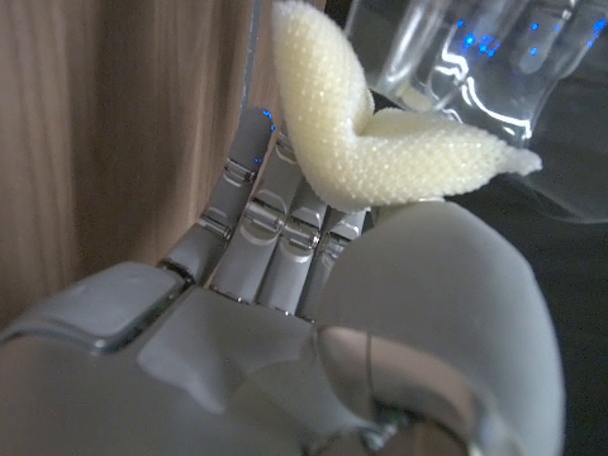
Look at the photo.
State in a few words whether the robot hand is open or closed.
Partly open.
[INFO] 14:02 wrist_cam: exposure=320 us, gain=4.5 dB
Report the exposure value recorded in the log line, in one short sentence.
The exposure is 320 us.
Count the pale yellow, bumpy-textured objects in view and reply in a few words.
Just one.
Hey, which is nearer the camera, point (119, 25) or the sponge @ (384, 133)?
the sponge @ (384, 133)
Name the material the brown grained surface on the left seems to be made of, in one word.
Wood
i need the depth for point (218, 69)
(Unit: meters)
0.222 meters
